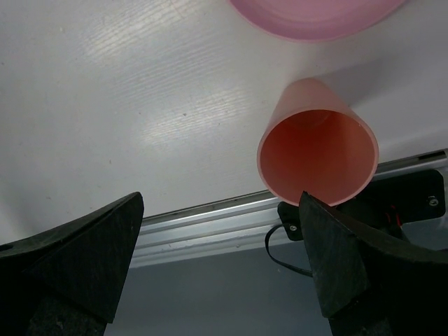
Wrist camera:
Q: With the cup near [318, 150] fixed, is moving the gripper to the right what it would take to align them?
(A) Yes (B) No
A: A
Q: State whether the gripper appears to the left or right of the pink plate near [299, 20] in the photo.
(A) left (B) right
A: A
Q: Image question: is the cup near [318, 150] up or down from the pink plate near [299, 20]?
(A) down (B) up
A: A
